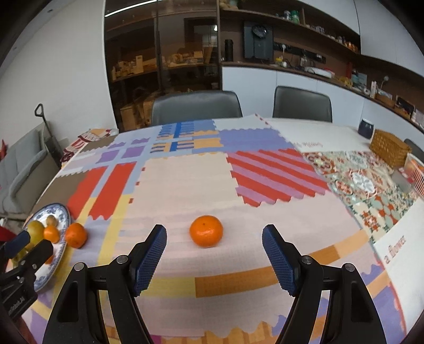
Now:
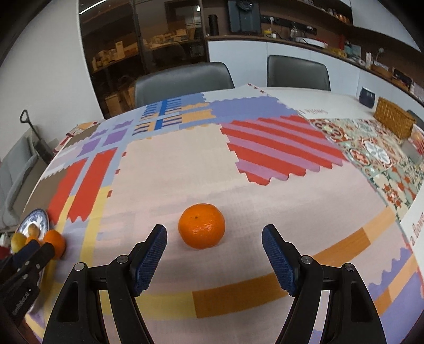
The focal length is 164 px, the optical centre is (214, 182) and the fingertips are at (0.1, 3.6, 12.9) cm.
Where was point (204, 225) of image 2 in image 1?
[208, 229]
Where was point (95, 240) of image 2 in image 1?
[117, 236]
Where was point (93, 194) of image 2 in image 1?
[115, 199]
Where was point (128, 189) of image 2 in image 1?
[148, 199]
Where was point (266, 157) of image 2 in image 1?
[260, 184]
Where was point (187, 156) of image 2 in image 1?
[198, 179]
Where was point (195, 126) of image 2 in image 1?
[205, 153]
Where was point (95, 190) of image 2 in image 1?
[117, 196]
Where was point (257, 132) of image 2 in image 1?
[256, 163]
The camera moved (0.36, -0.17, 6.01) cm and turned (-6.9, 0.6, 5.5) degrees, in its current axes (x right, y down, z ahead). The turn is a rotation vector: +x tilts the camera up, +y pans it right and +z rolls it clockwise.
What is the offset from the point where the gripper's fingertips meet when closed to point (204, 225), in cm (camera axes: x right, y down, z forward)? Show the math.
Same point in image 1: (208, 229)
Lens distortion: small
With the camera's turn undone = (208, 229) rotated by (6.9, -0.6, -5.5) degrees = (210, 209)
Parallax in y = 209 - 225 = -16 px
Pixels from centre = 209 - 182 = 27 px
Depth = (focal length × move down - pixels from centre × move ahead) / parallax = (164 × (-0.17) - 27 × 6.01) / (-16) = (-27.88 - 162.27) / (-16) = -190.15 / (-16) = 11.9 cm
Right of the camera = (x - centre x) × depth / focal length = (204 - 214) × 11.9 / 164 = -0.7 cm
Down from the camera = (y - centre y) × depth / focal length = (225 - 182) × 11.9 / 164 = 3.1 cm
Offset = (right, down, depth) - fingertips = (-0.7, 3.1, 11.9) - (0.1, 3.6, 12.9) = (-0.8, -0.5, -1.0) cm
Between the fingers? yes
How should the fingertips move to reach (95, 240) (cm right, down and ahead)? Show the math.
Same point in image 1: (117, 236)
Lens distortion: too large to triangulate
Estimated depth ≈ 14.8 cm
Right of the camera ≈ -14.2 cm
Down from the camera ≈ 6.9 cm
Offset = (right, down, depth) - fingertips = (-14.2, 6.9, 14.8) - (0.1, 3.6, 12.9) = (-14.3, 3.3, 1.9) cm
Between the fingers? no
